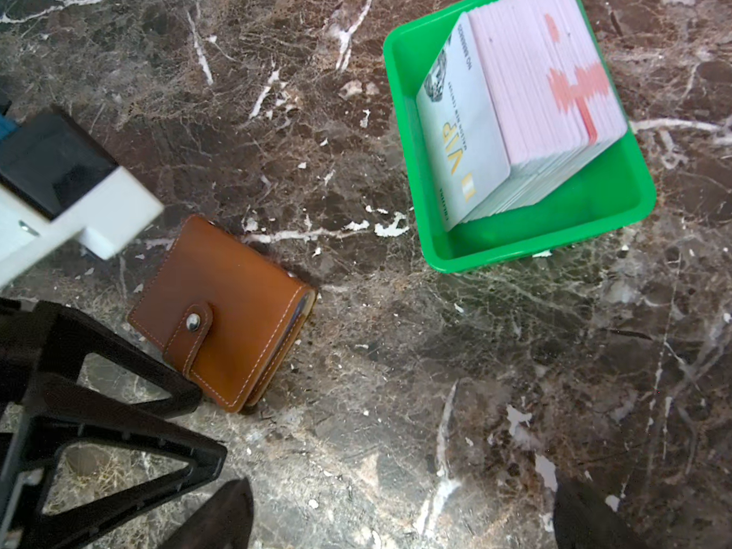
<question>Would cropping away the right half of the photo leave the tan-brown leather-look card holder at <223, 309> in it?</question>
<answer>yes</answer>
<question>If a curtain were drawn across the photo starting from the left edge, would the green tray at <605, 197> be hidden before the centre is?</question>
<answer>no</answer>
